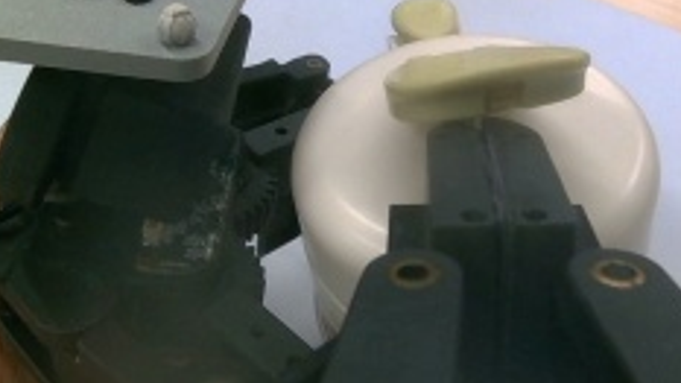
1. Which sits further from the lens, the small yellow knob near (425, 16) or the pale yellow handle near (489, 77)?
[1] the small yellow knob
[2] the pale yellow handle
[1] the small yellow knob
